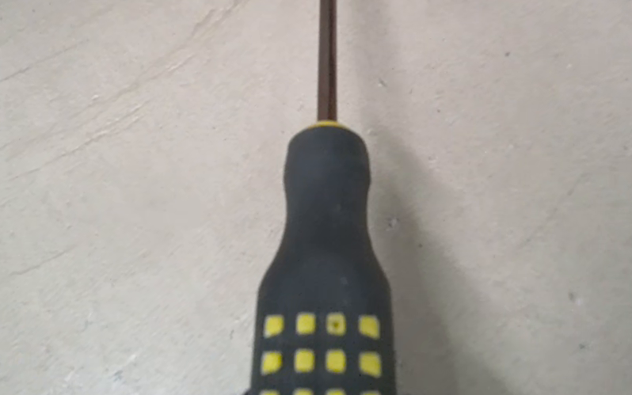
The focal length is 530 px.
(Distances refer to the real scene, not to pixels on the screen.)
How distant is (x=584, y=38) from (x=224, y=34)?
0.115m

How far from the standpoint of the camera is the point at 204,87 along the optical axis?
0.175 m

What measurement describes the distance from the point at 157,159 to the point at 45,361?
60 millimetres

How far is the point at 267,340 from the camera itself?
86 mm

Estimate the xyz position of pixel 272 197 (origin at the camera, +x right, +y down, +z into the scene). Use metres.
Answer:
(-0.013, -0.001, 0.154)

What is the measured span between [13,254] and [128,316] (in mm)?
46

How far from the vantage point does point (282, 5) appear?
0.182 meters

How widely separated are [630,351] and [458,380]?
3.8 cm

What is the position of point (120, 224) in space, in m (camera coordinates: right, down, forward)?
(-0.058, 0.007, 0.161)

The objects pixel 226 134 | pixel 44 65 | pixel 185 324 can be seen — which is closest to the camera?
pixel 185 324

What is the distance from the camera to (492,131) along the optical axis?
148 mm

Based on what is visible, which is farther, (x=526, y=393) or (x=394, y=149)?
(x=394, y=149)

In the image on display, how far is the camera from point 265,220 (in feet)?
0.499

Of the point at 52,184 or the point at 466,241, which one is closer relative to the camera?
the point at 466,241

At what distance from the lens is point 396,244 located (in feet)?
0.464

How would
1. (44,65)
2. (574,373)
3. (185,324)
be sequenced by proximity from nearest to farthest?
(574,373) → (185,324) → (44,65)

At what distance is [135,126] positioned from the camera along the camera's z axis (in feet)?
0.573

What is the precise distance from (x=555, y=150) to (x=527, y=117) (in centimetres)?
1.1

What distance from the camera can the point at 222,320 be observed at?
5.66 inches

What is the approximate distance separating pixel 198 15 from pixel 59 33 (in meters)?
0.057

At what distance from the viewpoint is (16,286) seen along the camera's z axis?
161mm

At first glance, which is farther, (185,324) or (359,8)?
(359,8)

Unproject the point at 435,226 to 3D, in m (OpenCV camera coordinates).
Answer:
(0.031, 0.006, 0.141)
